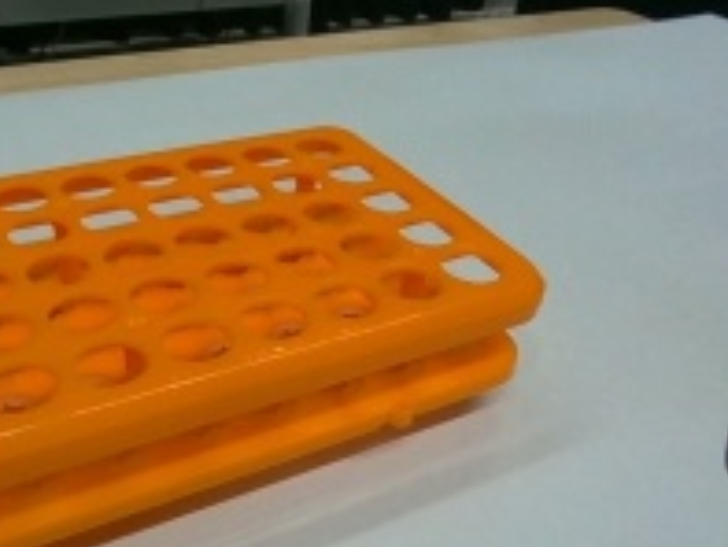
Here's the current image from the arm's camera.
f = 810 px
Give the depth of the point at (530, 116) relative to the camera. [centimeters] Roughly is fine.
49 centimeters from the camera.
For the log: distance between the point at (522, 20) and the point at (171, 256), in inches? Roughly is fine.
My estimate is 23 inches.
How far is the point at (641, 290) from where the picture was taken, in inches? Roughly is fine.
14 inches or so.
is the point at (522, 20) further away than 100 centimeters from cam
no
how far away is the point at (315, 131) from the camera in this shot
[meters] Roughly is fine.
Its depth is about 0.32 meters.
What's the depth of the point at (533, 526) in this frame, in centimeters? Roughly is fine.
Roughly 23 centimeters from the viewpoint.
